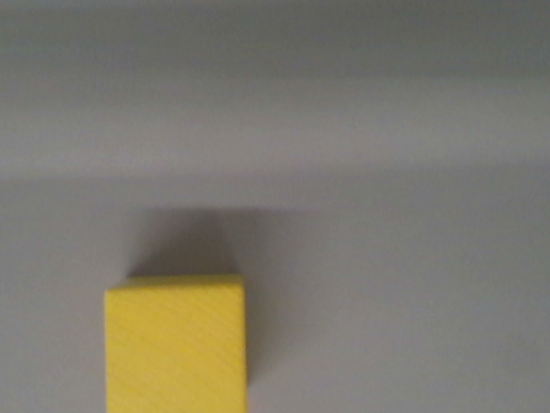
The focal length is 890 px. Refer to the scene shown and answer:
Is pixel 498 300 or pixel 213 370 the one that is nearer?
pixel 213 370

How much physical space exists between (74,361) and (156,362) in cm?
5.7

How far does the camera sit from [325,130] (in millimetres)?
317

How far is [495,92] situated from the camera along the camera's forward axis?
0.319 m

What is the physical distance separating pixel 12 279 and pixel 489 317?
6.73 inches

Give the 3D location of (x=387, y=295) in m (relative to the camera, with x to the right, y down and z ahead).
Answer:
(0.040, 0.032, 0.319)

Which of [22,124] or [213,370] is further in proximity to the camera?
[22,124]

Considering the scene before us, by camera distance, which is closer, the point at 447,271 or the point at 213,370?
the point at 213,370

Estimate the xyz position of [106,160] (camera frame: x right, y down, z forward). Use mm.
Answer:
(-60, -16, 314)

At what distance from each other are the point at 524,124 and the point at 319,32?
0.258 feet

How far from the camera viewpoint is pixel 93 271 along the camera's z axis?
314 millimetres

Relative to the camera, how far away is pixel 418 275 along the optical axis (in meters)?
0.319

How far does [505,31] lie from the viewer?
318 millimetres

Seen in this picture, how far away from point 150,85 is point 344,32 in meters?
0.070

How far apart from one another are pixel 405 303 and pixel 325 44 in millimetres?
96

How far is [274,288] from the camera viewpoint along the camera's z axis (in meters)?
0.317

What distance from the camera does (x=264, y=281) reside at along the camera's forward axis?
317 millimetres

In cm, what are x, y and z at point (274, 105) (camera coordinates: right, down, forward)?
(0.0, -3.6, 31.5)

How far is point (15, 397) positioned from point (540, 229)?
0.197 meters

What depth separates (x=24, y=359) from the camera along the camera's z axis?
0.314 m

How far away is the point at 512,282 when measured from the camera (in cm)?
32.1
